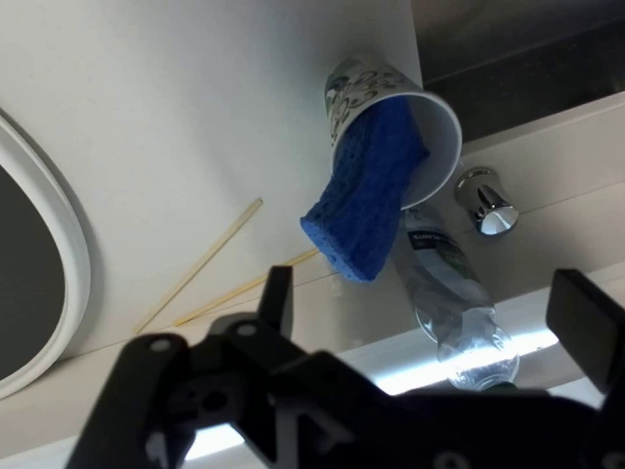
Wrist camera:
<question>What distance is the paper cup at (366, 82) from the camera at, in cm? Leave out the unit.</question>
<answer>31.6</answer>
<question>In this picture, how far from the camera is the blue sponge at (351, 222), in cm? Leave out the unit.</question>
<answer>28.3</answer>
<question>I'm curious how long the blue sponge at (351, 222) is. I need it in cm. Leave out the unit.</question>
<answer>11.0</answer>
